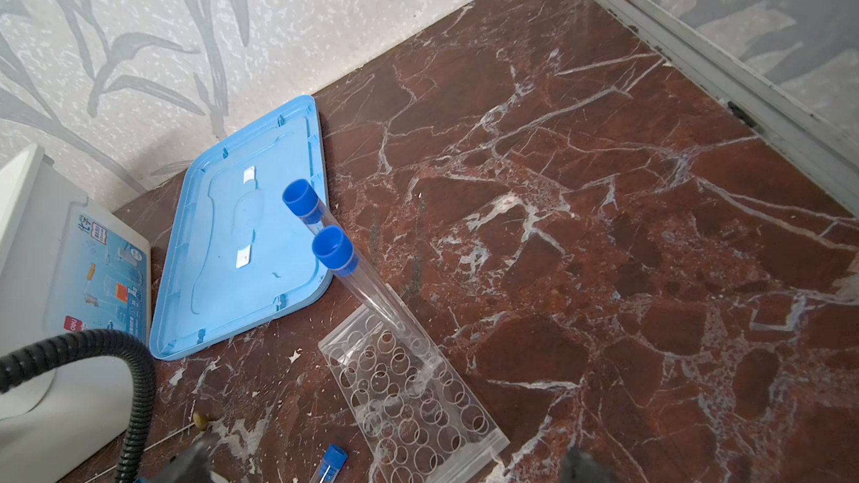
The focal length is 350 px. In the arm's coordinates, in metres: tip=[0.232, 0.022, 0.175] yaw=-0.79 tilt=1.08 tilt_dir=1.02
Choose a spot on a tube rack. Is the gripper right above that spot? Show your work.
Tube rack: at (406, 396)
Spot straight below the gripper: (486, 482)
Offset right in the image ≈ -0.051 m
Offset up in the image ≈ 0.055 m
Image right, in the arm's axes = (cos(yaw), sin(yaw)) = (cos(-0.79), sin(-0.79)) = (0.704, -0.710)
Image up, in the arm's axes = (-sin(yaw), cos(yaw)) = (0.710, 0.704)
Move = offset right · image right + offset up · image up = -0.051 · (0.704, -0.710) + 0.055 · (0.710, 0.704) = (0.003, 0.075) m
Goal = tip + move = (0.232, 0.022) + (0.003, 0.075) = (0.235, 0.097) m
Length of the move = √(0.003² + 0.075²) = 0.075 m
Lined up (within 0.02 m)? 0.075 ≥ 0.02, so no
